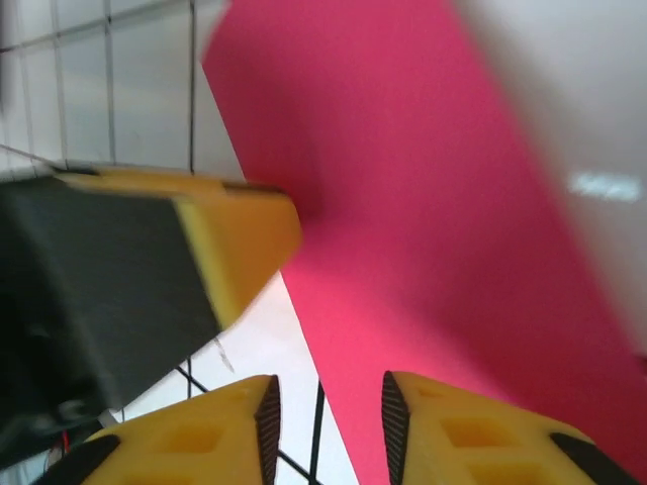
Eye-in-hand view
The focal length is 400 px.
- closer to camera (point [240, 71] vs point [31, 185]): point [31, 185]
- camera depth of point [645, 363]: 88 mm
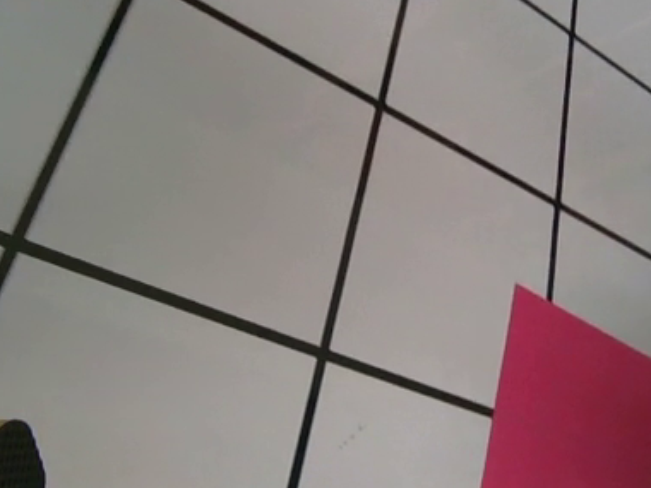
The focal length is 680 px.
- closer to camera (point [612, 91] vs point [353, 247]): point [353, 247]
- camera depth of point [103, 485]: 185 mm
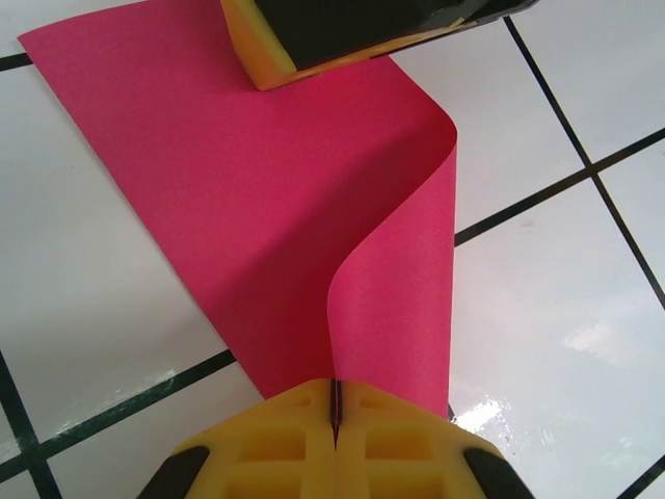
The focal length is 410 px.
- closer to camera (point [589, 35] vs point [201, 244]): point [201, 244]
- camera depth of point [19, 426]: 98 mm
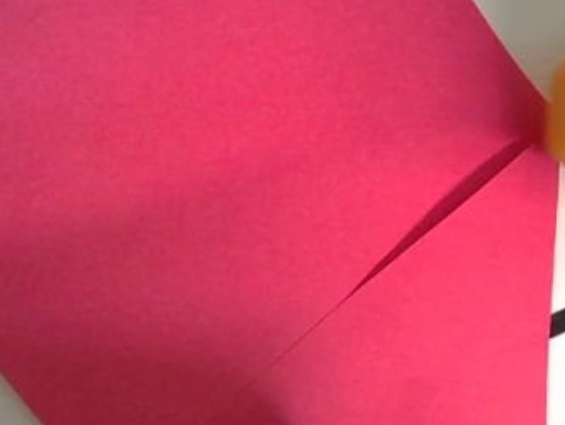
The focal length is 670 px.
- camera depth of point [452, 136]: 113 mm
